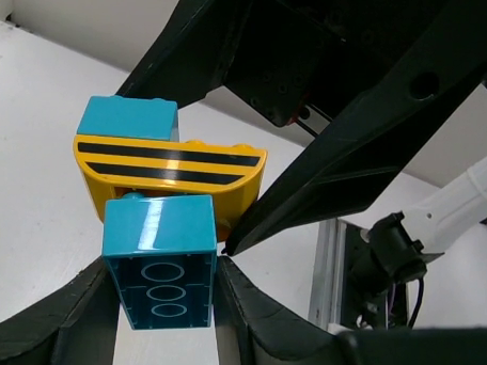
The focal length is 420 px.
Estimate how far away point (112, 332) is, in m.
0.128
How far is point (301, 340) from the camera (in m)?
0.071
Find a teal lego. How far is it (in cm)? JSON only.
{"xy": [160, 238], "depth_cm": 11.6}
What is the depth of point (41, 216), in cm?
58.5
